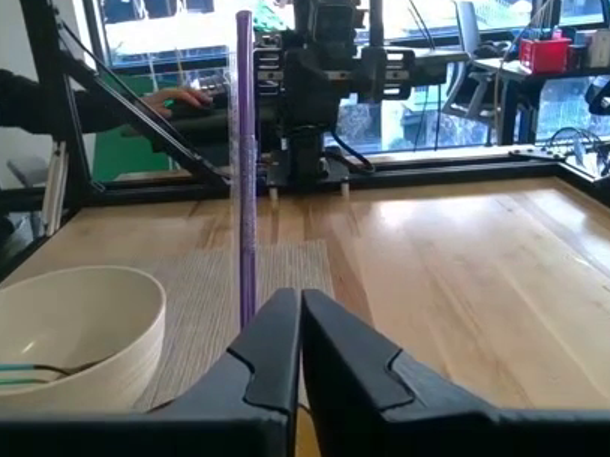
> If you measured from the camera, would the surface at (63, 173) or the surface at (528, 68) be closer?
A: the surface at (63, 173)
B: the surface at (528, 68)
A
> Give me the range from the camera to the surface at (511, 159).
A: 825 millimeters
B: 212 millimeters
C: 418 millimeters
A
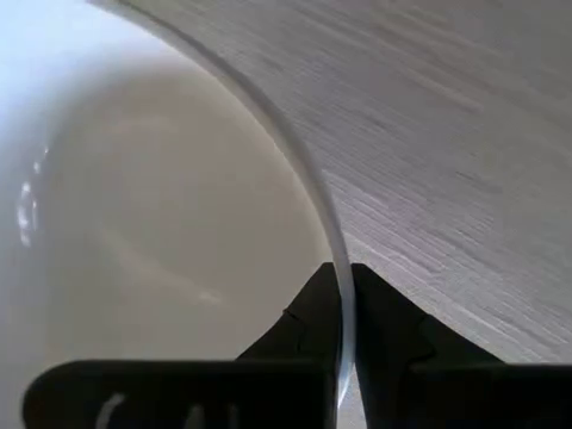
> If you measured from the camera, would the surface at (541, 334) or the surface at (236, 70) be closer?
A: the surface at (236, 70)
B: the surface at (541, 334)
B
> Give me the range from the camera to the surface at (520, 67).
A: 66 millimeters
B: 126 millimeters
B
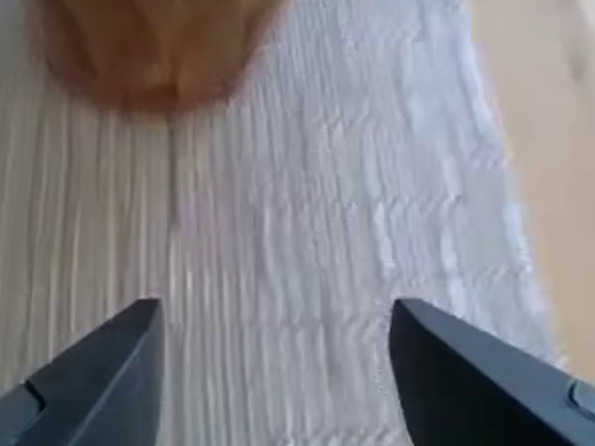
> If you measured from the camera, would the surface at (101, 280) or the surface at (43, 386) be closer?
A: the surface at (101, 280)
B: the surface at (43, 386)
B
> Give me the range from the camera to the surface at (111, 256).
A: 73 millimeters
B: 149 millimeters
B
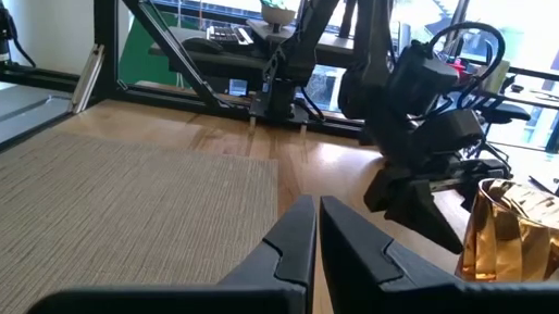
> If you measured from the camera, would the surface at (1, 58) or the surface at (48, 8) be closer?
A: the surface at (48, 8)
B: the surface at (1, 58)
B
> Give me the range from the camera to the surface at (137, 269).
A: 319 millimeters
B: 779 millimeters
C: 499 millimeters
D: 1216 millimeters
A
